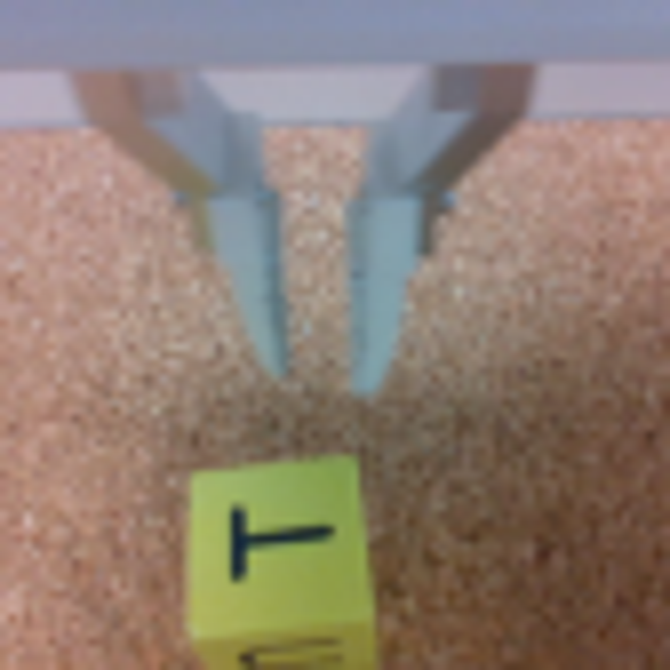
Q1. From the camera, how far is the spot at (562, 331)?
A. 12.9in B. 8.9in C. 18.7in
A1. B. 8.9in

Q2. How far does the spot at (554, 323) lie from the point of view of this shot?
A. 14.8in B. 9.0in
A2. B. 9.0in

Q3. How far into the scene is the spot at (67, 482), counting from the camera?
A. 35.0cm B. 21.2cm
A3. B. 21.2cm

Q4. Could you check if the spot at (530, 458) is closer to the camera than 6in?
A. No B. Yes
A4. A. No

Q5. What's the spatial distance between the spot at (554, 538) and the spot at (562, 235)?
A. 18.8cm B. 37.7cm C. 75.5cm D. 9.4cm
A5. D. 9.4cm

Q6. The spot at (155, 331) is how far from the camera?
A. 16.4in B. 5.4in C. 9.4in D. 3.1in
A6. C. 9.4in

